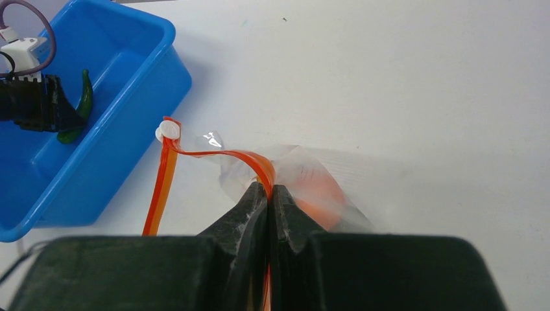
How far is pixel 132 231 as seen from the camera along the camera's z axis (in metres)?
0.460

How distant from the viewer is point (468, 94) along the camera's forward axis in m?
0.391

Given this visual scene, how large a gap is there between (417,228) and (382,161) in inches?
3.84

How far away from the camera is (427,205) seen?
1.163 ft

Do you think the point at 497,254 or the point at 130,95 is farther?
the point at 130,95

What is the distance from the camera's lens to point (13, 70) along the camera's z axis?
44.8cm

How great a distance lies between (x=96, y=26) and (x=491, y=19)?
0.727 metres

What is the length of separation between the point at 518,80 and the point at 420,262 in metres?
0.487

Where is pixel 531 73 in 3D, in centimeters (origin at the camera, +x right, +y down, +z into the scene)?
(35.4, -11.0, 37.8)

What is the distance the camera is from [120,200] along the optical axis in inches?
19.31

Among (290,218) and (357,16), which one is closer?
(290,218)

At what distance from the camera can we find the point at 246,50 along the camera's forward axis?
537 mm

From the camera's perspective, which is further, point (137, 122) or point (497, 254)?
point (137, 122)

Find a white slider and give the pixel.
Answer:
(168, 131)

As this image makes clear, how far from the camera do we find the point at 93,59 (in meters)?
0.608

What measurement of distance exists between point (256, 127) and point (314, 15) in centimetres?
24.8

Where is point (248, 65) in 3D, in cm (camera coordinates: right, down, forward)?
(-4.6, -16.5, 52.2)

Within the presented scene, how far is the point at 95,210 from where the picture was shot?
0.477 meters
